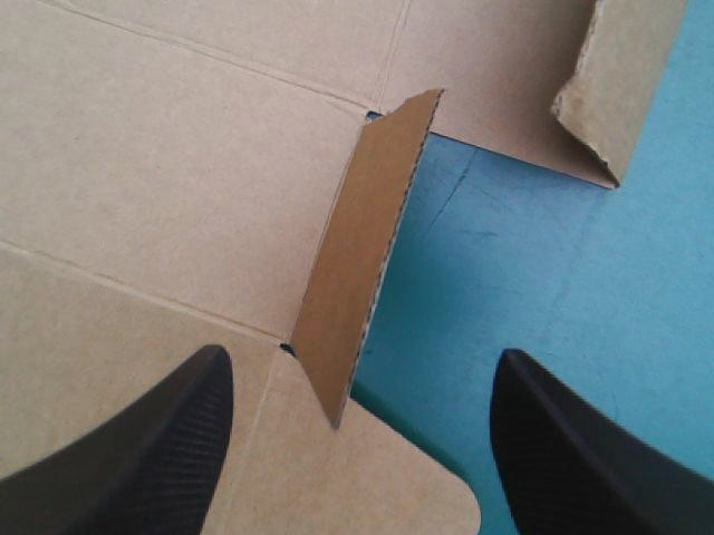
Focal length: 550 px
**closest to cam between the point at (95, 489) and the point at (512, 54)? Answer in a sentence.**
The point at (95, 489) is closer to the camera.

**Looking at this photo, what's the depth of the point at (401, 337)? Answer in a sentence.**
The depth is 22.7 cm.

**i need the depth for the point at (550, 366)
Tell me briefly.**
22.1 cm from the camera.

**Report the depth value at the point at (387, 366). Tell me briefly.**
Somewhere near 22.7 cm.

